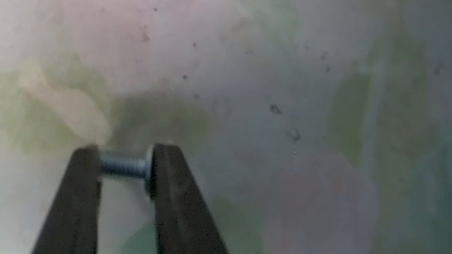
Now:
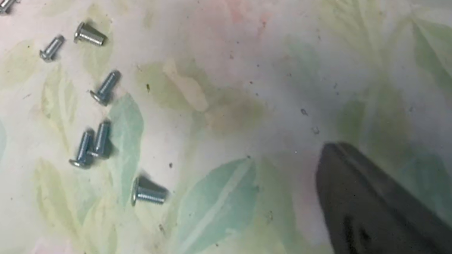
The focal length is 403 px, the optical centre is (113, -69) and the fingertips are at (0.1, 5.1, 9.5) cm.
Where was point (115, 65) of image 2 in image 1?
out of view
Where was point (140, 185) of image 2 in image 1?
out of view
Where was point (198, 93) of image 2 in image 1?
[92, 114]
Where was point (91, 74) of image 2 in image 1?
out of view
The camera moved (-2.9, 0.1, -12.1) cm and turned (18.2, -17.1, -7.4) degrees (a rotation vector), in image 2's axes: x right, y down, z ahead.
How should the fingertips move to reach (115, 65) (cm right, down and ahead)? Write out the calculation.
Match in image 1: out of view, so can't triangulate
Depth ~ 22.5 cm
Right of the camera ~ 0.1 cm
Down from the camera ~ 7.0 cm
Offset = (right, down, depth) - fingertips = (0.1, 7.0, 22.5) - (0.1, 5.1, 9.5) = (0.0, 1.9, 13.0) cm
Is that point where the fingertips would close? no
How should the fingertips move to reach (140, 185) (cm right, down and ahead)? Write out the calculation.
Match in image 1: out of view, so can't triangulate
Depth ~ 20.3 cm
Right of the camera ~ 1.3 cm
Down from the camera ~ 11.9 cm
Offset = (right, down, depth) - fingertips = (1.3, 11.9, 20.3) - (0.1, 5.1, 9.5) = (1.2, 6.8, 10.8) cm
Is that point where the fingertips would close? no
